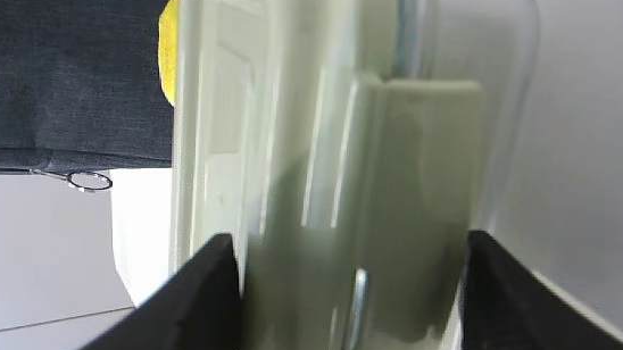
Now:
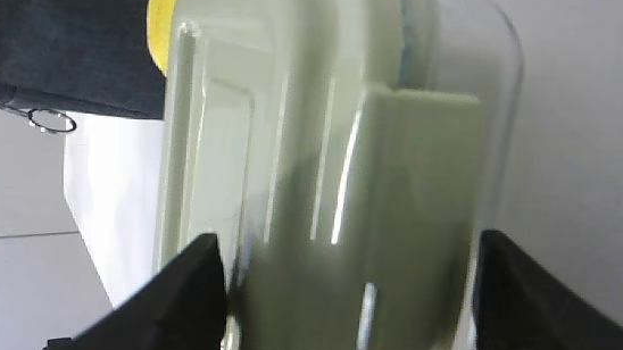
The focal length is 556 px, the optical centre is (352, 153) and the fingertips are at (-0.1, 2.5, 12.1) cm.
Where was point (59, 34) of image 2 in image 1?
[87, 95]
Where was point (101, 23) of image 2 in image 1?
[124, 80]
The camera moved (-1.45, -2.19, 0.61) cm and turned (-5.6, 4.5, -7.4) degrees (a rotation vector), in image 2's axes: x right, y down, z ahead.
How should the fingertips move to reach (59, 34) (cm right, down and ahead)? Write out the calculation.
Match in image 1: (87, 95)
Lens distortion: small
Without the rotation = (87, 95) rotated by (5.6, -4.5, 7.4) degrees = (40, -3)
Shift in y = -3 - 34 = -37 px
Pixels from centre = -3 - 153 = -156 px
Depth = (focal length · move down - pixels from centre · move ahead) / shift = (556 · (-2.19) - (-156) · 0.61) / (-37) = (-1217.64 - (-95.16)) / (-37) = -1122.48 / (-37) = 30.3 cm
Right of the camera ≈ -15.8 cm
Down from the camera ≈ -6.4 cm
Offset = (right, down, depth) - fingertips = (-15.8, -6.4, 30.3) - (-0.1, 2.5, 12.1) = (-15.7, -8.9, 18.2) cm
Between the fingers? no
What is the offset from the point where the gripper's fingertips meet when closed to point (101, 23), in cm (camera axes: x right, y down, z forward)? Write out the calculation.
Match in image 1: (124, 80)
Lens distortion: small
Without the rotation = (124, 80) rotated by (5.6, -4.5, 7.4) degrees = (82, -13)
Shift in y = -13 - 23 = -36 px
Pixels from centre = -13 - 153 = -166 px
Depth = (focal length · move down - pixels from centre · move ahead) / shift = (556 · (-2.19) - (-166) · 0.61) / (-36) = (-1217.64 - (-101.26)) / (-36) = -1116.38 / (-36) = 31.0 cm
Right of the camera ≈ -13.9 cm
Down from the camera ≈ -7.2 cm
Offset = (right, down, depth) - fingertips = (-13.9, -7.2, 31.0) - (-0.1, 2.5, 12.1) = (-13.8, -9.7, 18.9) cm
Between the fingers? no
